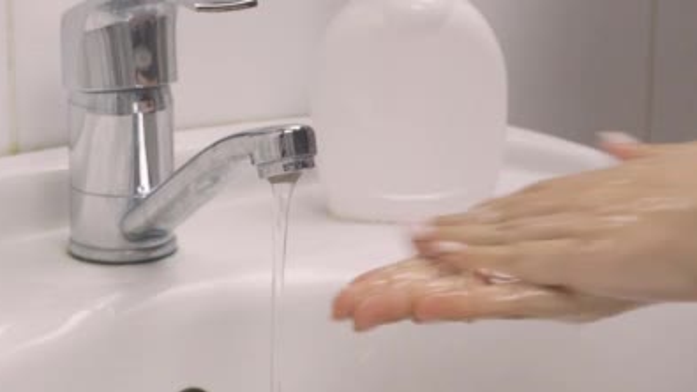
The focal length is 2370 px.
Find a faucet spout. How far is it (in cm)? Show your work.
Location: (214, 175)
Opposite edges: (122, 226), (311, 129)
Apparent size = sqrt((311 - 122)^2 + (226 - 129)^2) = 212 px
Physical size: about 9.5 cm
Depth = focal length * physical size / apparent size = 2370 * 9.5 / 212 = 106.2 cm
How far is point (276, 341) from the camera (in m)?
1.125
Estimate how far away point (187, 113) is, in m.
1.229
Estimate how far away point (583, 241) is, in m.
0.969
